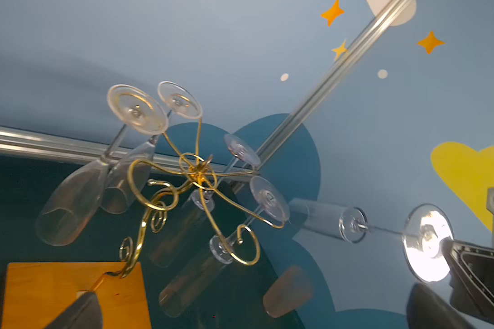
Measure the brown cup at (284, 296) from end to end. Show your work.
Real size ~ 13.0 cm
Edge pixels: (267, 313), (308, 275)
Size in the image = sqrt((308 - 267)**2 + (313 - 275)**2) = 56 px
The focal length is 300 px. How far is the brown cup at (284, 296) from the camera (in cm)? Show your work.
Distance from the camera = focal length * real size / size in the image = 300 * 13.0 / 56 = 69.6 cm
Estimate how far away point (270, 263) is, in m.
0.892
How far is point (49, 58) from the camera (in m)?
0.494
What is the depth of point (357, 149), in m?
0.838
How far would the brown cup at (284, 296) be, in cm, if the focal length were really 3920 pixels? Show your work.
Distance from the camera = focal length * real size / size in the image = 3920 * 13.0 / 56 = 910.0 cm
